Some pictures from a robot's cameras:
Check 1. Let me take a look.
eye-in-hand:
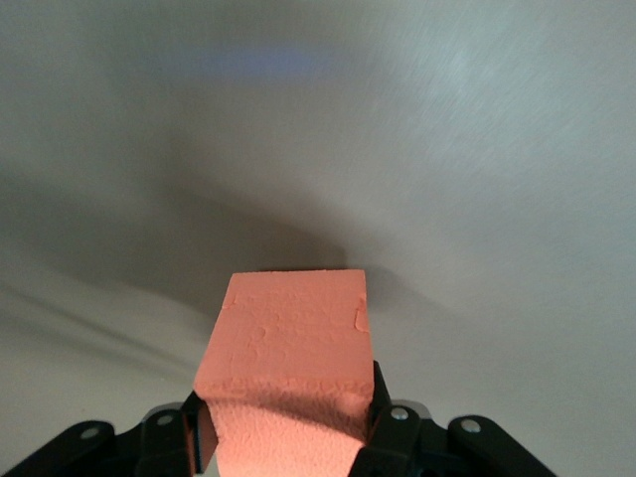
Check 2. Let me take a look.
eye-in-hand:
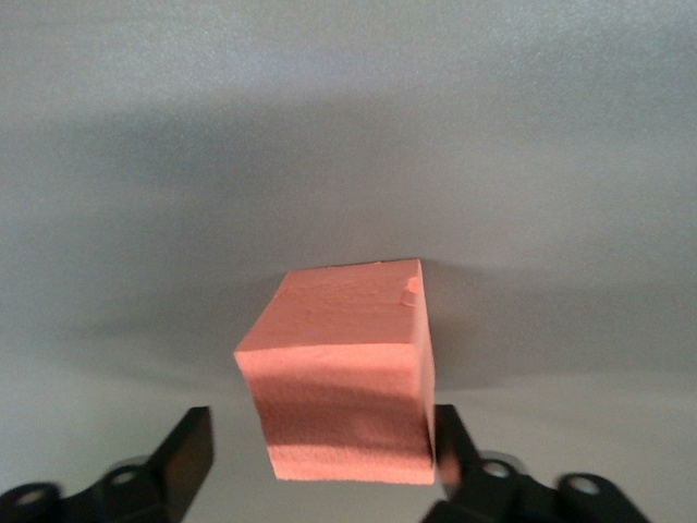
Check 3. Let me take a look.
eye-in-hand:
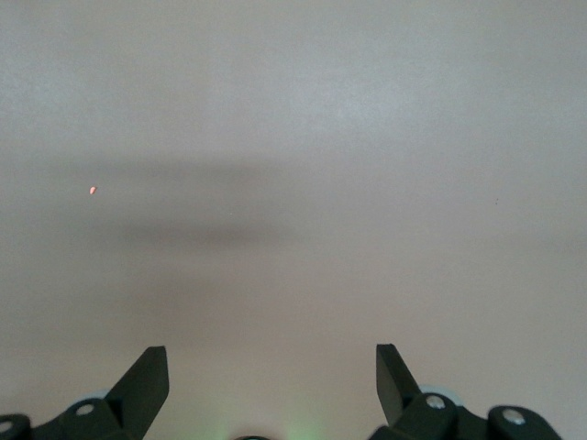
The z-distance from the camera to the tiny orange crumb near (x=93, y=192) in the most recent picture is 56.0 centimetres.
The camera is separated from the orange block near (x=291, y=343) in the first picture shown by 14.0 centimetres.
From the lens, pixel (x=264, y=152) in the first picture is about 16.1 centimetres away.
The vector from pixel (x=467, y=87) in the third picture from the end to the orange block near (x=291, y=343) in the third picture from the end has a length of 11.7 centimetres.
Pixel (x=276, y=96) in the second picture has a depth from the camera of 16.0 centimetres.
